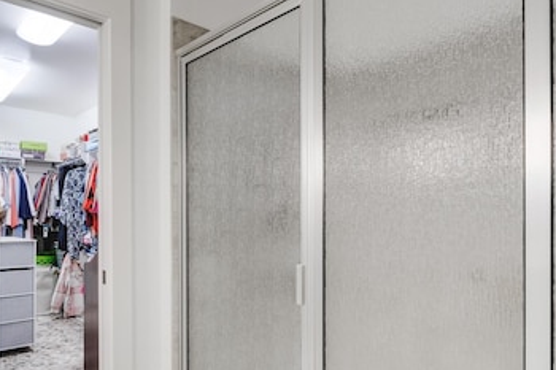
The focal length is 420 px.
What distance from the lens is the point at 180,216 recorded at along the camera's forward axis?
1901mm

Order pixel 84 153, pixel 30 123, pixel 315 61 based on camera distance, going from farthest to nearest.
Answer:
pixel 30 123
pixel 84 153
pixel 315 61

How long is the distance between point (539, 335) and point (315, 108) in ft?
2.79

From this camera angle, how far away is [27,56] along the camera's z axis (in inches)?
153

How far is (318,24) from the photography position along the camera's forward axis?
1.38m

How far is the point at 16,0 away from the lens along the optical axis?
1691 millimetres

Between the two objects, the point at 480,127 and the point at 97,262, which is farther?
the point at 97,262

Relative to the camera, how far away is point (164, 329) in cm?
189

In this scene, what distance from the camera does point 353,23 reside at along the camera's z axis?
4.25 feet

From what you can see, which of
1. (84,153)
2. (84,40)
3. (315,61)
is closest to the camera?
(315,61)

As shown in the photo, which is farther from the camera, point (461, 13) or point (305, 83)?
point (305, 83)

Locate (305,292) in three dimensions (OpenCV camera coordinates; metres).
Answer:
(0.09, 0.35, 1.31)

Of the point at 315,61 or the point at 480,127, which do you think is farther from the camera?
the point at 315,61

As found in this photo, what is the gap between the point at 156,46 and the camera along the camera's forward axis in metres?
2.03

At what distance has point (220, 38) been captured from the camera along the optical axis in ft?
5.81

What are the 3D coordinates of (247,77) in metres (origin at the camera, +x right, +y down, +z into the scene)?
(-0.12, -0.40, 1.65)

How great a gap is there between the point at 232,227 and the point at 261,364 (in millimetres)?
528

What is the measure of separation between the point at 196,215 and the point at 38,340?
3211 mm

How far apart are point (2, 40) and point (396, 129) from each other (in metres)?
3.68

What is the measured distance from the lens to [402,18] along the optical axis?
1.17m

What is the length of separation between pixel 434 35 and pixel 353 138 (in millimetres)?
325

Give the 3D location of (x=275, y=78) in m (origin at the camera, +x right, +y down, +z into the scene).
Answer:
(-0.01, -0.36, 1.52)

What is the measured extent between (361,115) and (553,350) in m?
0.74
